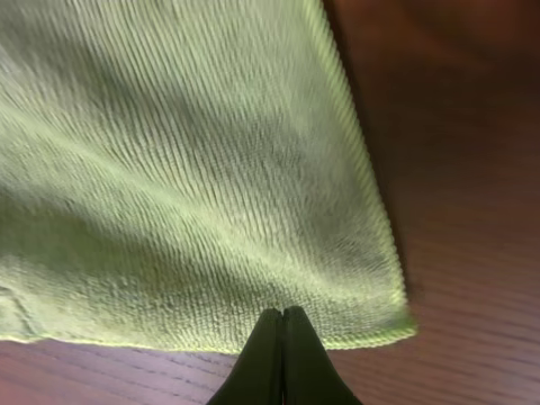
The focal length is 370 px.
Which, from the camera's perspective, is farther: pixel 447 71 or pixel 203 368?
pixel 203 368

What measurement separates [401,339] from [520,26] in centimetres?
11.5

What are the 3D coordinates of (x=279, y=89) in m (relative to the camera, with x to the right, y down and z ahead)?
(0.003, -0.036, 0.117)

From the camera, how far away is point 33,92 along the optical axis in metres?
0.119

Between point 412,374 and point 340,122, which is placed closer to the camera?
point 340,122

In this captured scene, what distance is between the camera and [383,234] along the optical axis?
12.9cm

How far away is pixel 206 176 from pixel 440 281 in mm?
94

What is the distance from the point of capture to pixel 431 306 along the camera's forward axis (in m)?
0.138

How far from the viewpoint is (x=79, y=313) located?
145mm

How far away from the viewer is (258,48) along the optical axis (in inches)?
4.46

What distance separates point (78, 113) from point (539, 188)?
0.156m

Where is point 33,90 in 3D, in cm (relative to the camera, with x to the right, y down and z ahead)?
(-7.7, -3.6, 11.9)

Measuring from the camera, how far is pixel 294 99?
0.117 meters

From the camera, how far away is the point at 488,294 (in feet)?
0.442

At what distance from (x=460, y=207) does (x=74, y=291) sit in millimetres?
146

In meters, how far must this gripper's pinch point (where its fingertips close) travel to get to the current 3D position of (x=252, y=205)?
0.047

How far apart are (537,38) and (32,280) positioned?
193mm

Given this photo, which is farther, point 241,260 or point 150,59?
point 241,260

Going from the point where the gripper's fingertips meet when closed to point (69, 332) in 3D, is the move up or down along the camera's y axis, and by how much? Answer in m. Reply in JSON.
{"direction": "down", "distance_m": 0.018}

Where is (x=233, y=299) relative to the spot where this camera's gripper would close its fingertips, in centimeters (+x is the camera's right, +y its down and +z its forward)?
(-1.6, 0.3, 4.5)

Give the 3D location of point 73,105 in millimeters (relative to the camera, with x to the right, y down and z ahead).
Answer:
(-64, -32, 119)

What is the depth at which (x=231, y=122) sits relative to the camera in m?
0.121

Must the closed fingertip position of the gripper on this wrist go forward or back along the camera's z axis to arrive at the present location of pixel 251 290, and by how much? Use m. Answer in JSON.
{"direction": "forward", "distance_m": 0.044}

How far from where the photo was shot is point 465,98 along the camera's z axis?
114 mm

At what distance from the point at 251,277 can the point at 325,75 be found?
0.076 metres
